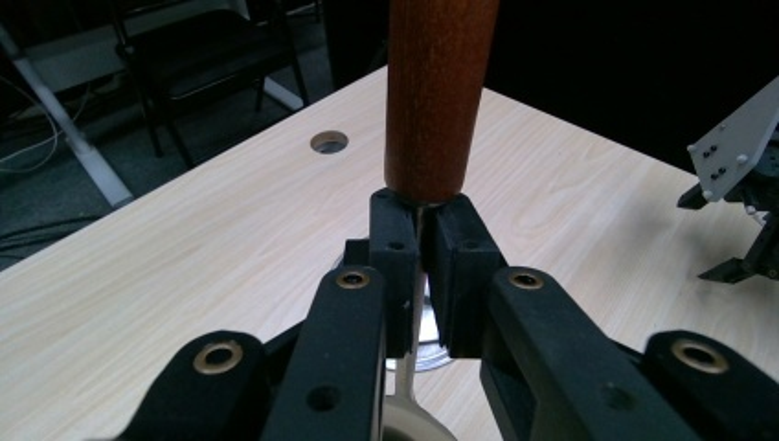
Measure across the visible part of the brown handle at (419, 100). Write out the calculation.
Real span ≈ 1.9 cm
Edges: (388, 99), (478, 102)
Apparent span = √((478 - 388)² + (102 - 99)²) = 90 px
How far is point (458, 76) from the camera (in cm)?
7.9
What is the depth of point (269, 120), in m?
1.62
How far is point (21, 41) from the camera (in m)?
1.44
